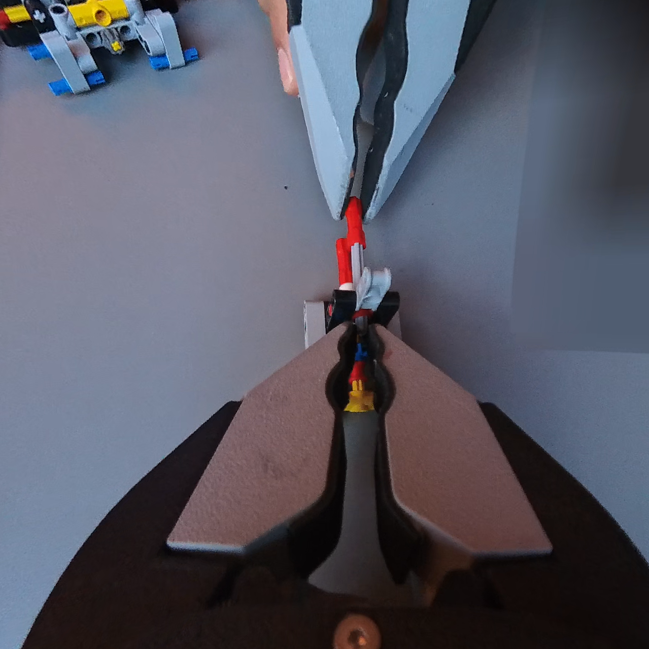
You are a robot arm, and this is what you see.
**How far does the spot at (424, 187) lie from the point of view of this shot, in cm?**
around 20.6 cm

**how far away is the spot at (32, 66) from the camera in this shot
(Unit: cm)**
around 22.8 cm

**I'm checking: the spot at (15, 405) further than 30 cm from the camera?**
no

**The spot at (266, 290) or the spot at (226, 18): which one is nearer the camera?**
the spot at (266, 290)

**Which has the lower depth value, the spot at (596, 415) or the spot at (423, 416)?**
the spot at (423, 416)

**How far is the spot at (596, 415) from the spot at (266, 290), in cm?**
around 15.4 cm

